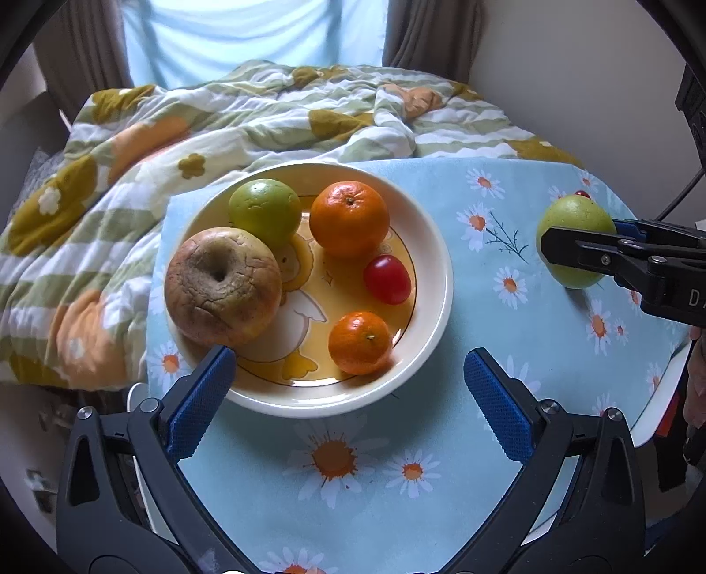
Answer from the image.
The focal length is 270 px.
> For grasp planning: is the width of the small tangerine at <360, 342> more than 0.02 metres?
Yes
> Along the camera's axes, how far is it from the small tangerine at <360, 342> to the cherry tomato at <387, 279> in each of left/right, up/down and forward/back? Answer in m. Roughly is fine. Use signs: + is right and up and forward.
[+0.02, +0.03, +0.03]
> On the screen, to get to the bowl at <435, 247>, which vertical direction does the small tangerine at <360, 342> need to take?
up
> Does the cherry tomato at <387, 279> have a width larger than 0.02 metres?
Yes
